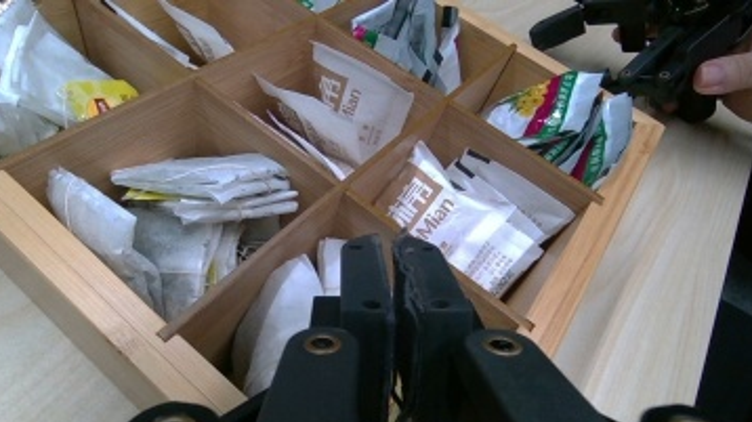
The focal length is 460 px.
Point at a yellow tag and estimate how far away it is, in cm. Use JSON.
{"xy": [93, 95], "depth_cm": 16.0}
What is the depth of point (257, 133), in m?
0.16
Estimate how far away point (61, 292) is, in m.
0.11
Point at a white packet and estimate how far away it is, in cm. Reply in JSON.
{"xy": [211, 47], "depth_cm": 20.3}
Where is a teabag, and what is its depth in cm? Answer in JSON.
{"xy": [97, 219], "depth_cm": 12.4}
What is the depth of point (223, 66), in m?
0.17
